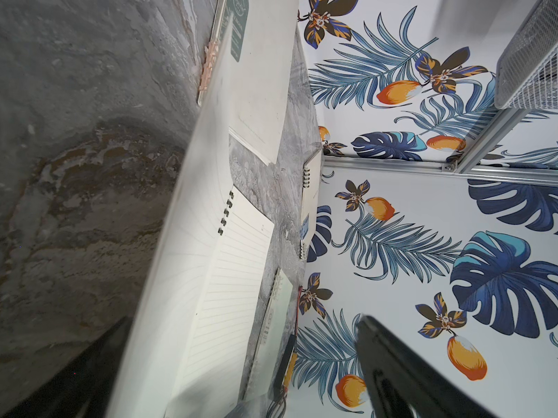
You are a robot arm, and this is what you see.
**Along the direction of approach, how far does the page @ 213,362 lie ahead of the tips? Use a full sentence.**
In the pointing direction, the distance still to close between the jaws and the page @ 213,362 is 10.5 centimeters.

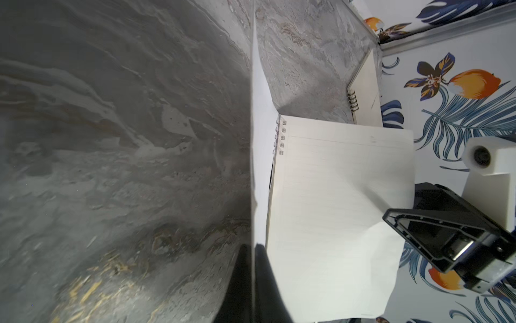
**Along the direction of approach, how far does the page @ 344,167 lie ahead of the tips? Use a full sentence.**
In the pointing direction, the distance still to close between the jaws and the page @ 344,167 is 13.5 centimeters.

